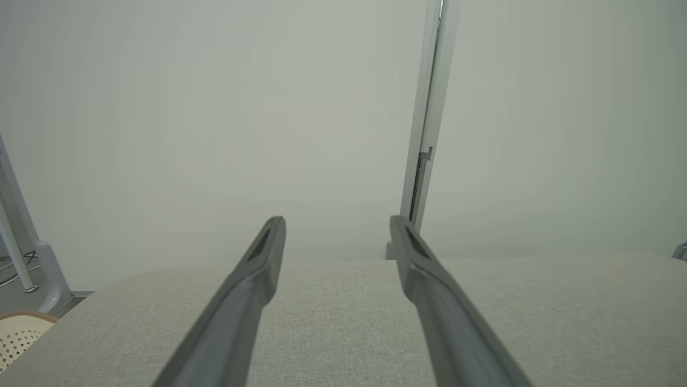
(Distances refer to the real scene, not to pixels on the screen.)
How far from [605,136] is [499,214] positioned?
356mm

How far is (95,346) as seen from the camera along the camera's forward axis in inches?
10.29

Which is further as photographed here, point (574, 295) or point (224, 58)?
point (224, 58)

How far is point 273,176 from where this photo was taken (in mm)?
666

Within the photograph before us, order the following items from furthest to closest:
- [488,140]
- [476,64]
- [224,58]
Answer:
[488,140], [476,64], [224,58]

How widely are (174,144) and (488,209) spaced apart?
0.855m

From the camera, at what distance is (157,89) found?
1.857ft

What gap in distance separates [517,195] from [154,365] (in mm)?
871

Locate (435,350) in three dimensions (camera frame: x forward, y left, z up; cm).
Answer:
(6.6, -2.3, -3.7)

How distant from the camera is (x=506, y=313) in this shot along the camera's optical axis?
12.60 inches

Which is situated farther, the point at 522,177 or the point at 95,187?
the point at 522,177

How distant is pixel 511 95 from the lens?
0.647 m

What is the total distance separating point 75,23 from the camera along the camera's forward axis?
1.637 feet

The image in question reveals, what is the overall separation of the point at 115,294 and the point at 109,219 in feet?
1.443

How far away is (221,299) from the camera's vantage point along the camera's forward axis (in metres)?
0.067

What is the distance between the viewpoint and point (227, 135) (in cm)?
61.9

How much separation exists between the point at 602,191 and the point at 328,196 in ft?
2.723

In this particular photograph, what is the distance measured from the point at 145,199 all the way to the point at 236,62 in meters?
0.411

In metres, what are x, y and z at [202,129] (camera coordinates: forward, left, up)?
(0.608, 0.335, 0.176)

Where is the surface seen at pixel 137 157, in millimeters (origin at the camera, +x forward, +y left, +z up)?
(613, 501, 114)

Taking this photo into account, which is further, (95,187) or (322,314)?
(95,187)

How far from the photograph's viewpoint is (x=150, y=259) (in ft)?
2.337

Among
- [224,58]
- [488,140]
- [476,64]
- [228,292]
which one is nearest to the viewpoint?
[228,292]
